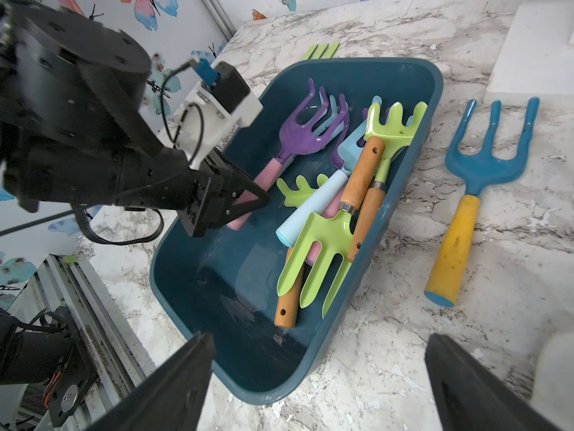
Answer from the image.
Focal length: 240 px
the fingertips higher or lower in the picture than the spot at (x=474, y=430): higher
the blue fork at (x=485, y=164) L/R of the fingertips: right
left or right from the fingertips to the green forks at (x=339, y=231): right
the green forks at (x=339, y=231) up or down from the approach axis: down
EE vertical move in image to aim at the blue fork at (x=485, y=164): up
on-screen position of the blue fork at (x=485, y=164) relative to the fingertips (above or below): above
